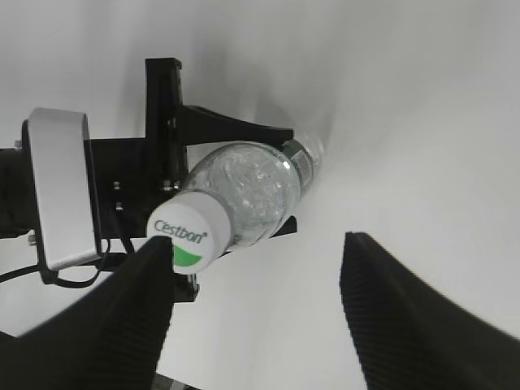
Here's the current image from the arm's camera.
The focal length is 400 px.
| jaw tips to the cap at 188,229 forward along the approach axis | 4.6 cm |
